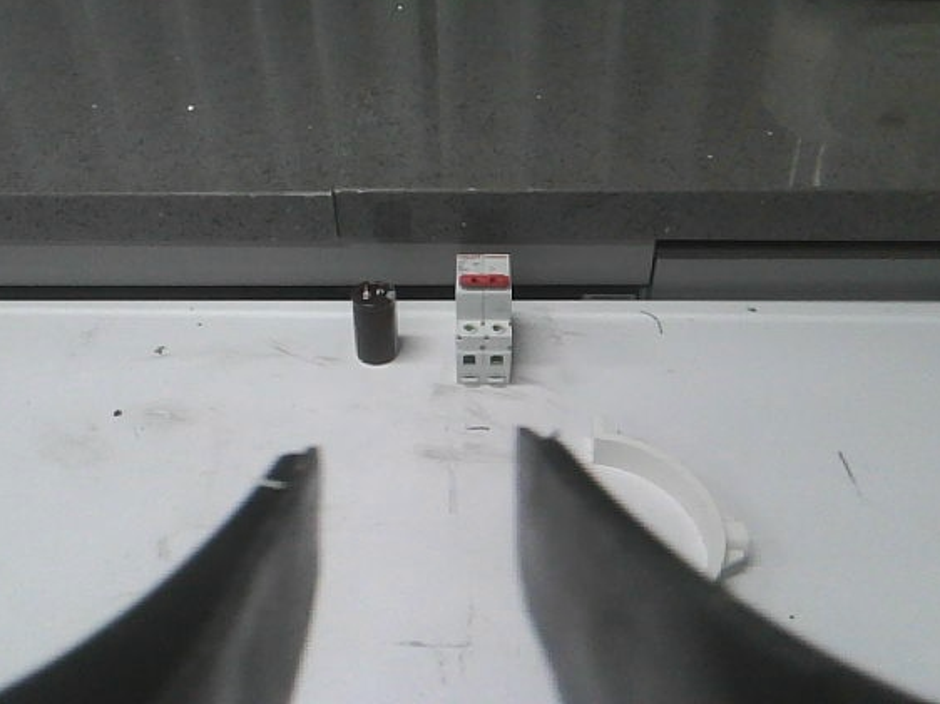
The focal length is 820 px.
[INFO] true-size winner the dark cylinder located at (373, 298) vs the breaker located at (482, 285): the breaker
[INFO] the breaker located at (482, 285) camera depth: 51.5 cm
[INFO] the dark cylinder located at (373, 298) real width: 2.8 cm
[INFO] the breaker located at (482, 285) width, estimated: 3.4 cm
[INFO] viewer distance to the dark cylinder located at (373, 298): 54.4 cm
